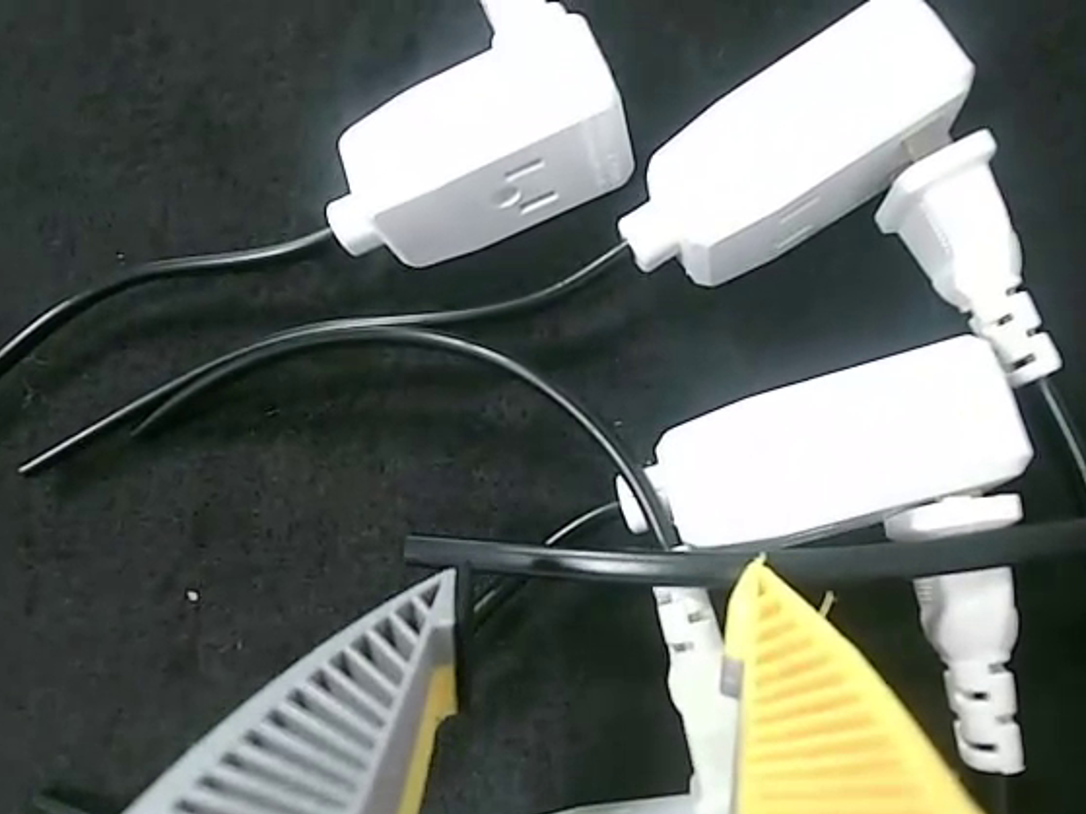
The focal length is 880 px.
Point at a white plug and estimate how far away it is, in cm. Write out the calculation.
Position in the image: (513, 136)
Opposite edges: (351, 186), (606, 68)
Size in pixels = sqrt((606 - 351)^2 + (186 - 68)^2) = 281 px
True size ≈ 4.6 cm
Distance = focal length * true size / size in pixels = 880 * 4.6 / 281 = 14.4 cm
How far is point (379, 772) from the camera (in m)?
0.090
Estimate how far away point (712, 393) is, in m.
0.156
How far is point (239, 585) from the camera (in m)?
0.167
